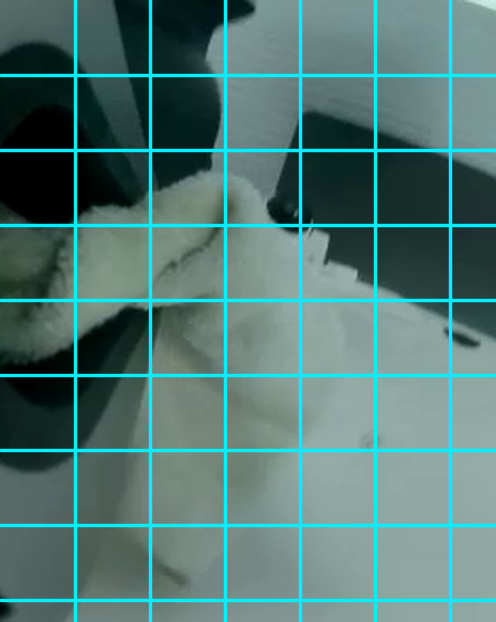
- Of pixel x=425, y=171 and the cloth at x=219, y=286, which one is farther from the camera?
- pixel x=425, y=171
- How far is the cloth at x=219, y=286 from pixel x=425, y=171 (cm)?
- 47.6 centimeters
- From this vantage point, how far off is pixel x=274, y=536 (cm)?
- 12.2 centimeters
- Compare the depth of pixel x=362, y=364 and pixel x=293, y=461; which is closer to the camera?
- pixel x=293, y=461
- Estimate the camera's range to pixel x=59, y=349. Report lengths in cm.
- 8.1 centimeters
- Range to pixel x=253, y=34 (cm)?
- 50.8 centimeters
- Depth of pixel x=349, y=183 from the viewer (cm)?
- 47.7 centimeters
